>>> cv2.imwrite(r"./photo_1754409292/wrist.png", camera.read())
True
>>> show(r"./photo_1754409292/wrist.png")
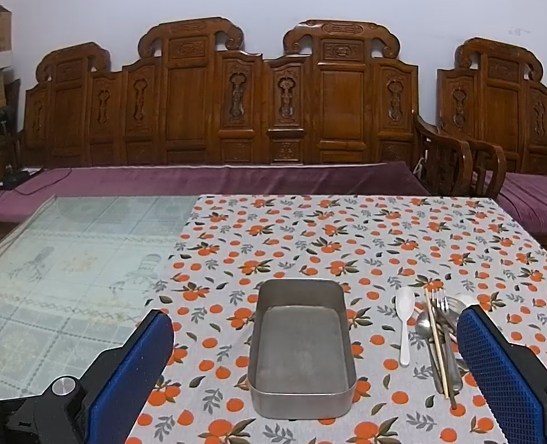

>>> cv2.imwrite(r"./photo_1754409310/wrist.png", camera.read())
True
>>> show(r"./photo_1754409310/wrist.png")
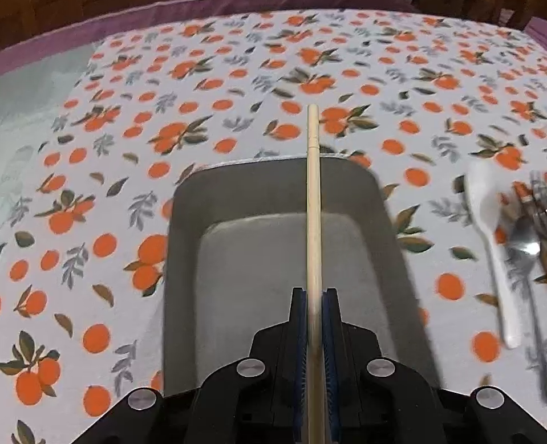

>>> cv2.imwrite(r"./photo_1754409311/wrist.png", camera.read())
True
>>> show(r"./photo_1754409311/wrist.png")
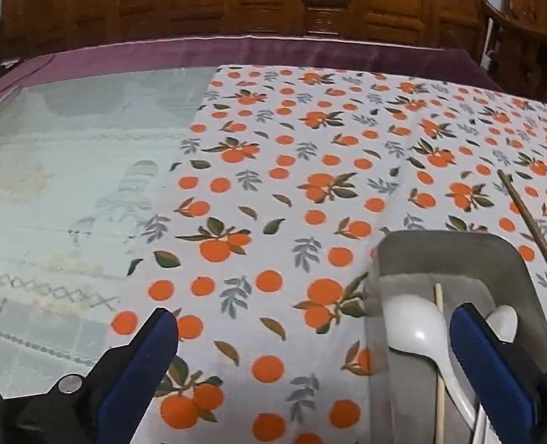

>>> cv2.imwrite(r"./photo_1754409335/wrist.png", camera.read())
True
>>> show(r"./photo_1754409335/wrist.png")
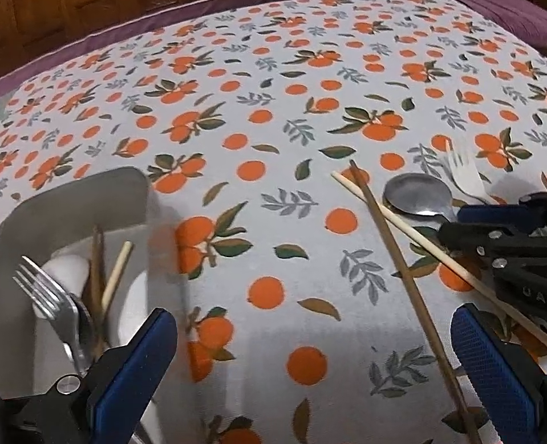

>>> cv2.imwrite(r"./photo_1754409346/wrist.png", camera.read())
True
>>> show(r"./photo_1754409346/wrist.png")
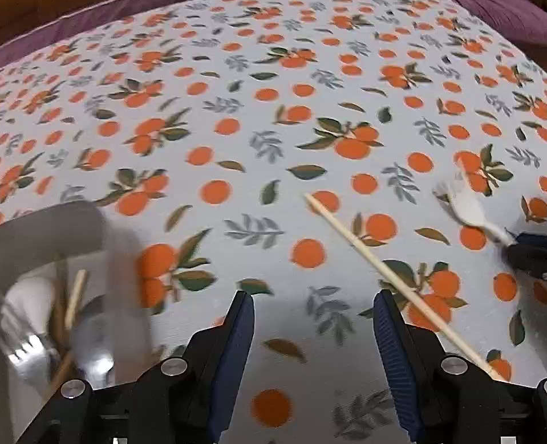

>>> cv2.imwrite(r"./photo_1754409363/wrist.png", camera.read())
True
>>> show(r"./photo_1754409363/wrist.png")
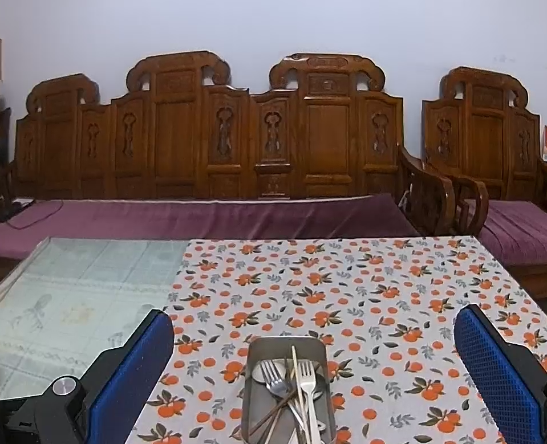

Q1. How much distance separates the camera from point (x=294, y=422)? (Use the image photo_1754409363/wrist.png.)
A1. About 44.6 cm

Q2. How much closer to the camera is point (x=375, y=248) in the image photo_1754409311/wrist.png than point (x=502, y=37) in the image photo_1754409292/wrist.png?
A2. 104.5 cm

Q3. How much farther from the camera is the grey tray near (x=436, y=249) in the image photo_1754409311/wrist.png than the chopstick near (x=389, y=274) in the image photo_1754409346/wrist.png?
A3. 5.2 cm

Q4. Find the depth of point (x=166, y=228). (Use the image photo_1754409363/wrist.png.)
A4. About 130.1 cm

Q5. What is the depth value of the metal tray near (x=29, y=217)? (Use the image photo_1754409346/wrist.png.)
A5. About 18.2 cm

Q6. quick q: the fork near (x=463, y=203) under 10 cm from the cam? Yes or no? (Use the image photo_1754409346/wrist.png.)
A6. No

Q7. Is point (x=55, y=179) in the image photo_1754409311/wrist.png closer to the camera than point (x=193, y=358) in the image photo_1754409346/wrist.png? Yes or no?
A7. No

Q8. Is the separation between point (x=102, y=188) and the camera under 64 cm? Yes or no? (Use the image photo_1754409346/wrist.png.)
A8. Yes

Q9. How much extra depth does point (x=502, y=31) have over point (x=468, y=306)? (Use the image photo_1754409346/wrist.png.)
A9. About 45.3 cm

